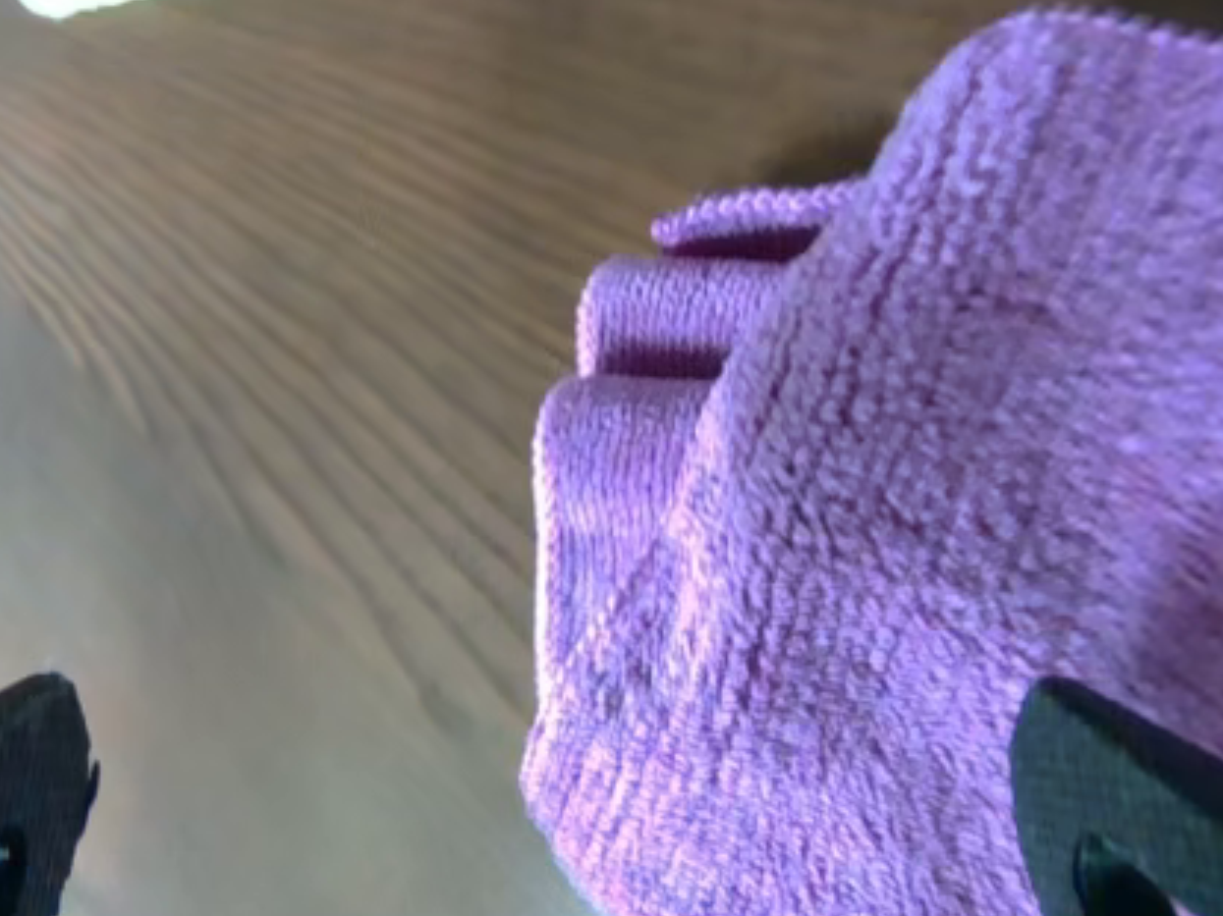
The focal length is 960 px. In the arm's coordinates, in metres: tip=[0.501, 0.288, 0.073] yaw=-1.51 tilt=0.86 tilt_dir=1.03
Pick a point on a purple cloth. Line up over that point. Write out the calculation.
Purple cloth: at (1059, 437)
Going straight down, the gripper lands at: (795, 658)
Offset right in the image: about 0.031 m
Offset up in the image: about 0.031 m
Image right, in the arm's axes = (cos(yaw), sin(yaw)) = (cos(-1.51), sin(-1.51)) = (0.061, -0.998)
Image up, in the arm's axes = (-sin(yaw), cos(yaw)) = (0.998, 0.061)
Move = offset right * image right + offset up * image up = 0.031 * (0.061, -0.998) + 0.031 * (0.998, 0.061) = (0.033, -0.029) m
Goal = tip + move = (0.501, 0.288) + (0.033, -0.029) = (0.534, 0.259) m
Distance to move = sqrt(0.033^2 + (-0.029)^2) = 0.044 m
Already lined up (within 0.02 m)? 0.044 >= 0.02, so no
